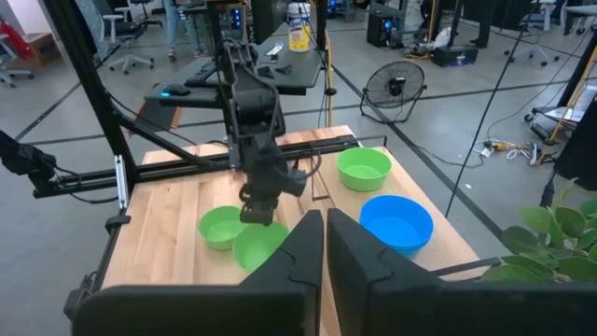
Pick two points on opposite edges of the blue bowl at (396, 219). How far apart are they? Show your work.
True size ~ 11.8 cm
Edges: (368, 201), (427, 240)
Size in pixels = sqrt((427 - 368)**2 + (240 - 201)**2) = 71 px
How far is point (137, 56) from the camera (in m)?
4.380
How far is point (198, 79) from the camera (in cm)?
138.6
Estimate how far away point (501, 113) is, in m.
2.979
